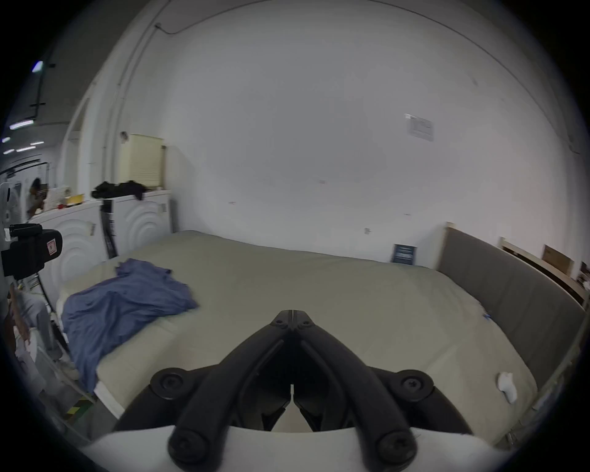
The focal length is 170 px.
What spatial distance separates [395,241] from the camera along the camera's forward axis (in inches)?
42.85

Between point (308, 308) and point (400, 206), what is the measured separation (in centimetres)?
91.8

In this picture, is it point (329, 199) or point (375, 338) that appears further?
point (329, 199)

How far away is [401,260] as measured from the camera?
1.100 m

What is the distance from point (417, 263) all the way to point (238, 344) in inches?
49.88

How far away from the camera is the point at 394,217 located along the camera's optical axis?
1.051 m

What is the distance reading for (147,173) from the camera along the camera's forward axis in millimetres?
1083

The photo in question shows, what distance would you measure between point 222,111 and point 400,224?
1575 millimetres

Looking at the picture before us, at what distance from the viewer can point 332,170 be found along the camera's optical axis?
1.055 metres

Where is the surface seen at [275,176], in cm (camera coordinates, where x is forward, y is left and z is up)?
(113.3, 13.3, 40.6)

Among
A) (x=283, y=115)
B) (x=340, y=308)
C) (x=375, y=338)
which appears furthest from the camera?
(x=283, y=115)

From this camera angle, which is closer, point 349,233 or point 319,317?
point 319,317

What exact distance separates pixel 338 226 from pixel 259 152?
0.743m

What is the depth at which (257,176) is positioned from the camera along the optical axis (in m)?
1.156

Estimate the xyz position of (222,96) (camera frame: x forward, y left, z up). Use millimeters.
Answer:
(1029, 579, 1120)

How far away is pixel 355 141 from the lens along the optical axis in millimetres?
977

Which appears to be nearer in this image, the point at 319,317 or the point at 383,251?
the point at 319,317

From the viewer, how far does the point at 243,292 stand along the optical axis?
63.4 cm

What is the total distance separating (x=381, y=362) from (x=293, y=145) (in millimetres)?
1202

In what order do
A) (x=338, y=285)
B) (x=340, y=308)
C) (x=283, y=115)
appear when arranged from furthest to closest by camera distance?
(x=283, y=115)
(x=338, y=285)
(x=340, y=308)

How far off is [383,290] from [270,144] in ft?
3.625

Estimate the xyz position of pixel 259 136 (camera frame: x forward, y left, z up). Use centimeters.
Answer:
(107.7, 24.6, 69.5)

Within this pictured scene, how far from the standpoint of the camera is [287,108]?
3.249ft
